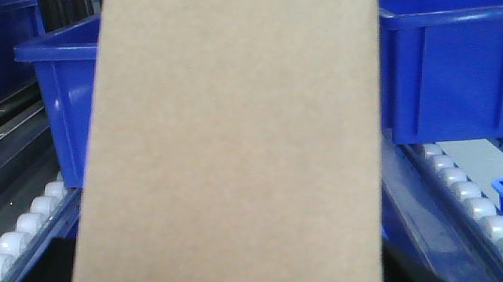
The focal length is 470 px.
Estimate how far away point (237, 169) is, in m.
0.079
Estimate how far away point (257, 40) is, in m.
0.082
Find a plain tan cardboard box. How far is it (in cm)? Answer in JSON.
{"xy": [233, 146], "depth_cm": 7.9}
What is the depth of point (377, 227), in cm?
7.9
